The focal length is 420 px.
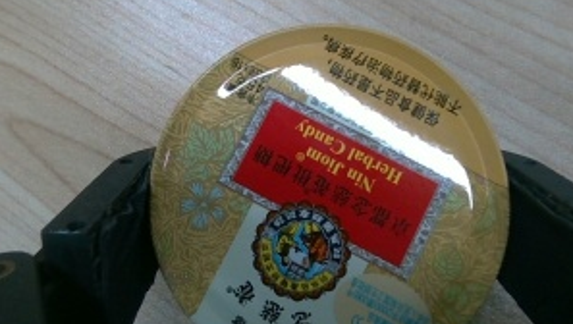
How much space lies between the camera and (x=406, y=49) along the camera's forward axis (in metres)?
0.071

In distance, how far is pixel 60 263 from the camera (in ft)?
0.203

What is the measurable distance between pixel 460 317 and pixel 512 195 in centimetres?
2.4

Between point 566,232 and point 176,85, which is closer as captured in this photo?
point 566,232

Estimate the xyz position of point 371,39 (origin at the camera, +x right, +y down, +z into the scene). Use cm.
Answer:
(1.4, -2.1, 7.1)

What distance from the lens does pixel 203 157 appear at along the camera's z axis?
7.0 cm

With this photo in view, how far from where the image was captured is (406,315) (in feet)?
0.260

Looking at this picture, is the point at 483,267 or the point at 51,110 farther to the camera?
the point at 51,110

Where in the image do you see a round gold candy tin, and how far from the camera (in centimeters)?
[328,203], 6.9 centimeters

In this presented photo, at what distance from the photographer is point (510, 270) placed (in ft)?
0.265

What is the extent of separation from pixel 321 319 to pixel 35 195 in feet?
0.257

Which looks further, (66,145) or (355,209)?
(66,145)

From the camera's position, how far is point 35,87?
108 millimetres

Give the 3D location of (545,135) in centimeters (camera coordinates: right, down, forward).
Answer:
(6.7, -0.7, 10.8)

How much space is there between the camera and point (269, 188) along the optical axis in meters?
0.073

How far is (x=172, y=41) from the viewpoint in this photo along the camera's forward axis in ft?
0.359

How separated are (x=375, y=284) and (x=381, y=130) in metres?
0.030
